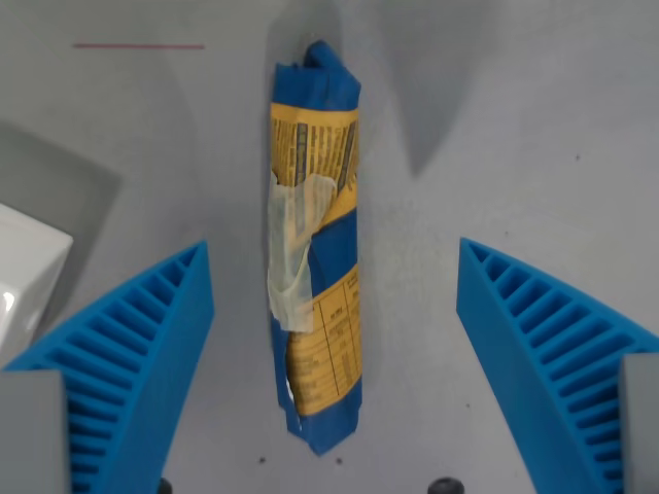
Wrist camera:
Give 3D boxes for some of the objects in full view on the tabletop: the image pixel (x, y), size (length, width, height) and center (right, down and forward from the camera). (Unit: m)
1. blue and yellow wrapper: [315, 129], [0.150, 0.032, 0.037], [-0.004, 0.005, 0.233] m

